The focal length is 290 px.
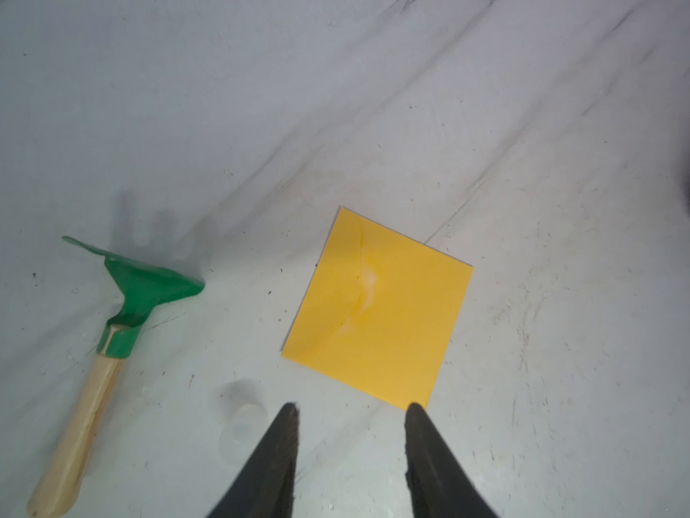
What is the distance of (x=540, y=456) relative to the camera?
207 millimetres

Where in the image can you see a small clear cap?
[240, 426]

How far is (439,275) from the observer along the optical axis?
0.718 feet

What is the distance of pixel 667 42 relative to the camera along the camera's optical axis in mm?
244

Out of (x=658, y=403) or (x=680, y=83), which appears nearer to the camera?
(x=658, y=403)

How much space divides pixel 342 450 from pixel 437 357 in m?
0.091

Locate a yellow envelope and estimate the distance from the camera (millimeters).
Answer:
(377,305), 216 millimeters

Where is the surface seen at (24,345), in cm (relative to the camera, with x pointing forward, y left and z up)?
(20.8, 22.1, -5.6)

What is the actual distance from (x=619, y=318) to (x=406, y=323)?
6.61 inches

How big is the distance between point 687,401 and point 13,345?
19.37 inches

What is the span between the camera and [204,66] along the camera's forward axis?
23.2 centimetres

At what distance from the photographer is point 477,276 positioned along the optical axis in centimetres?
22.0

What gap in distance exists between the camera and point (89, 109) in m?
0.226

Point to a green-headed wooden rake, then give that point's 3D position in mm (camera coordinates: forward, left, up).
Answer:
(127, 313), at (206, 150, -35)

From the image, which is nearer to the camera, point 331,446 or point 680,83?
point 331,446

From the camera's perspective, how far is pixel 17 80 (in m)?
0.227

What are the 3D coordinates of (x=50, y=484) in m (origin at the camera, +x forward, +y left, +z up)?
(0.176, 0.171, -0.123)

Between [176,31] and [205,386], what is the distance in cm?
25.8

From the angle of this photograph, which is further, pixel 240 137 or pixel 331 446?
pixel 240 137

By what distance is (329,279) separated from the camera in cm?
21.7
